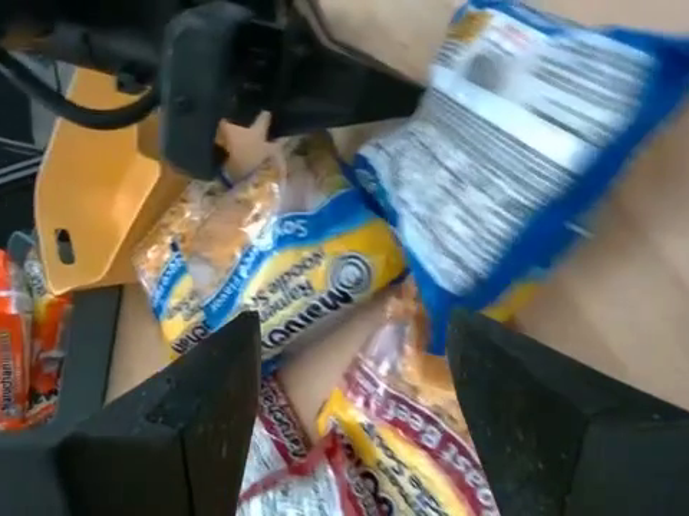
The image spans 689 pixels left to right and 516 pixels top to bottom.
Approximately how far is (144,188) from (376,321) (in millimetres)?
308

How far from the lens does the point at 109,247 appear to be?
43.8 centimetres

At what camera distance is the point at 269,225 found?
0.249m

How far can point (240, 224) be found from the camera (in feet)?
0.874

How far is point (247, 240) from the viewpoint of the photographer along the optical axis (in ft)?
0.860

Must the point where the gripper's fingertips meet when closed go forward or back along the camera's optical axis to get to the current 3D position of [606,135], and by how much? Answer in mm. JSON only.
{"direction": "forward", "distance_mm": 33}

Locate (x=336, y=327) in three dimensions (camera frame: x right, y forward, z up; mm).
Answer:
(-5, 271, -40)

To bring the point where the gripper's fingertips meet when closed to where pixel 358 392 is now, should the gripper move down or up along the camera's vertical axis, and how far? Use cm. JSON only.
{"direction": "down", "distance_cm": 4.3}

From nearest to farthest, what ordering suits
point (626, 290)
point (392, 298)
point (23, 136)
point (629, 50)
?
point (629, 50) < point (626, 290) < point (392, 298) < point (23, 136)

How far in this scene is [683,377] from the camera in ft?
0.548

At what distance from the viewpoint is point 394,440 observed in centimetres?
20.1

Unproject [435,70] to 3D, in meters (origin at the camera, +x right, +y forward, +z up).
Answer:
(0.039, 0.207, 0.082)

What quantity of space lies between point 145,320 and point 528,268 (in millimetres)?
361

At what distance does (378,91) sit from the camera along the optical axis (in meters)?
0.221

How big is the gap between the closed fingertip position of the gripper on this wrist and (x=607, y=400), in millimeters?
55

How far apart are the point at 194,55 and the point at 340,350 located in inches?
6.93

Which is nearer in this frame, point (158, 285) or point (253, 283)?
point (253, 283)

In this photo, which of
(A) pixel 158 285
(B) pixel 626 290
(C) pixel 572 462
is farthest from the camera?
(A) pixel 158 285

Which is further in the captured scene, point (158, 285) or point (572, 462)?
point (158, 285)

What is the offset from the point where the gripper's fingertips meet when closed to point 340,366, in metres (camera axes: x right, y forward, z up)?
(-0.004, 0.156, -0.043)

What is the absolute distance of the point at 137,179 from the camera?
451mm

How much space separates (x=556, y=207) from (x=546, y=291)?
0.051 metres

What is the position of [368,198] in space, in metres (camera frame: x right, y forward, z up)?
(0.011, 0.237, 0.030)

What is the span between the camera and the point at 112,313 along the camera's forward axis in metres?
0.453

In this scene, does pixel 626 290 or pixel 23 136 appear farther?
pixel 23 136

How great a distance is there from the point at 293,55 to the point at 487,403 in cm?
16.8

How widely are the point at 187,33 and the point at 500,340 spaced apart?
0.127 m
